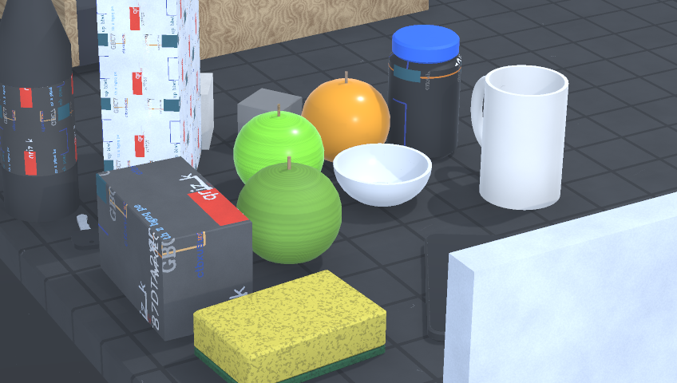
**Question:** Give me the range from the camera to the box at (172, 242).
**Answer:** 4.0 feet.

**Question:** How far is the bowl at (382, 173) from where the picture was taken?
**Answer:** 4.9 feet.

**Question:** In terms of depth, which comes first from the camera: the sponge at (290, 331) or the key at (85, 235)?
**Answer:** The sponge.

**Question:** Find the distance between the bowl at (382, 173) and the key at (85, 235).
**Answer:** 0.8 feet.

